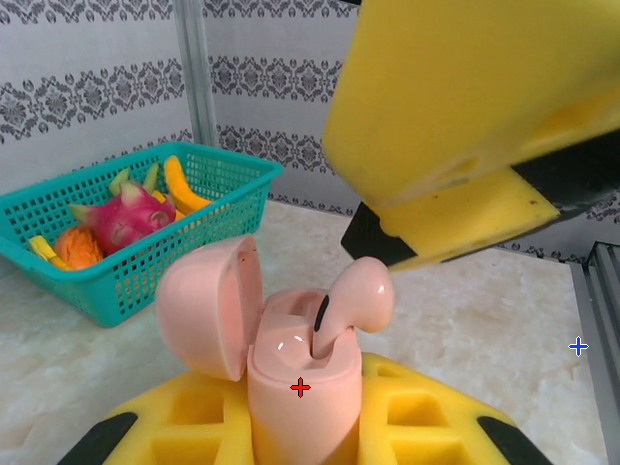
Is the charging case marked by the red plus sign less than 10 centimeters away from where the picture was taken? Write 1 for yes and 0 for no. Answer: 1
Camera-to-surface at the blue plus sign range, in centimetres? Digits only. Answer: 40.1
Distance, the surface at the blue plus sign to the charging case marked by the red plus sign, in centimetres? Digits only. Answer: 46.2
